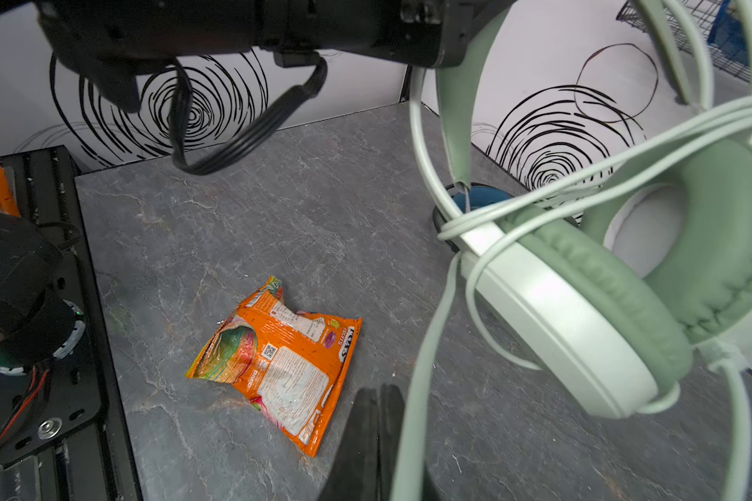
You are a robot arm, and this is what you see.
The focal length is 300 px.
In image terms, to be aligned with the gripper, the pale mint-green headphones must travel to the left.
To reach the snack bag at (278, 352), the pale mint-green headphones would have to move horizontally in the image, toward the left.
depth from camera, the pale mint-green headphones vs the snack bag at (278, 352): closer
